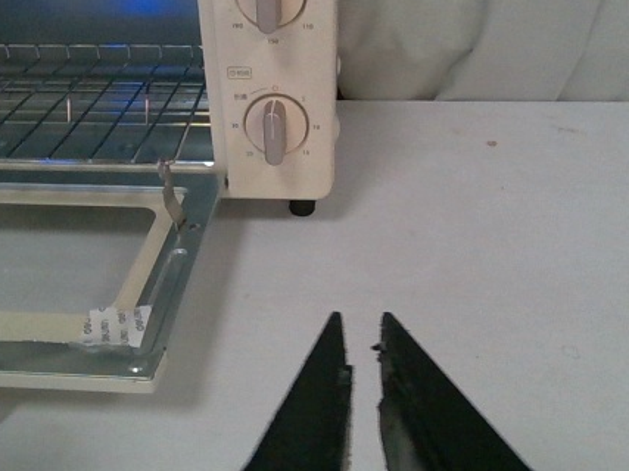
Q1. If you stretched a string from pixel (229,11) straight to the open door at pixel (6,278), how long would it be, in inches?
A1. 7.8 inches

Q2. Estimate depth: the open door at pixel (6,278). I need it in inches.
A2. 13.2 inches

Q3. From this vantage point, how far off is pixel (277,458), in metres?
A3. 0.067 metres

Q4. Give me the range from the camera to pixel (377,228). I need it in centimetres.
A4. 38.6 centimetres

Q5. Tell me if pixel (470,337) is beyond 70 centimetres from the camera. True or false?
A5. false

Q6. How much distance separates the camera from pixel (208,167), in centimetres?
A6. 35.1 centimetres

